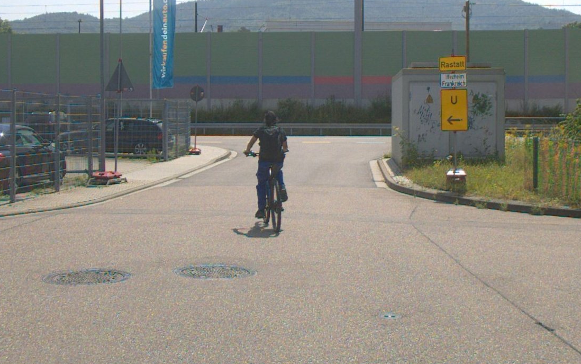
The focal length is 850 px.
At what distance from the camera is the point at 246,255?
9593mm

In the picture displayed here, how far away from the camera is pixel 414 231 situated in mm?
12231

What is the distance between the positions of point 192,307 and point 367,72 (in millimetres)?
54104

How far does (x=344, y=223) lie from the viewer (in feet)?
42.7

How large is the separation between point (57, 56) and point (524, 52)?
1319 inches

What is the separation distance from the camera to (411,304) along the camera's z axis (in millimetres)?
7283

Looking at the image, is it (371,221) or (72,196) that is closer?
(371,221)

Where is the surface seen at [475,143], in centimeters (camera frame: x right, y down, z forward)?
(551, -108, 2547)

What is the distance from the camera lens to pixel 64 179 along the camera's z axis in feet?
63.5

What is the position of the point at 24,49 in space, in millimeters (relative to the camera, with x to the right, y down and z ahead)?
(-19769, -9363, 62520)

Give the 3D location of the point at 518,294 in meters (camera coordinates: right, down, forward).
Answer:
(2.05, 0.96, 7.81)

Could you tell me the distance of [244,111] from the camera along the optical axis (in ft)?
199

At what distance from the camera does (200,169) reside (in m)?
27.3

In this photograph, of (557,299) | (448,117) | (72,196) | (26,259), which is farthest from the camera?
(448,117)

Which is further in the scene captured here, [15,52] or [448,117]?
[15,52]

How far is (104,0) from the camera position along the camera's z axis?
71.3ft

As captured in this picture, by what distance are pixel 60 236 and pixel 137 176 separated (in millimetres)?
12111

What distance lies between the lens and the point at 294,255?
9762 millimetres

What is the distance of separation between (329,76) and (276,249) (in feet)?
167

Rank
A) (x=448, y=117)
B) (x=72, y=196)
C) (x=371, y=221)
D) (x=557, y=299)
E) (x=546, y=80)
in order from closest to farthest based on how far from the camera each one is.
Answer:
(x=557, y=299)
(x=371, y=221)
(x=72, y=196)
(x=448, y=117)
(x=546, y=80)

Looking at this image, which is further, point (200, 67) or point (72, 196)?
point (200, 67)

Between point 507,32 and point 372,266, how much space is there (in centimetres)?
5289

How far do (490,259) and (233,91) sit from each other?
52.1 metres
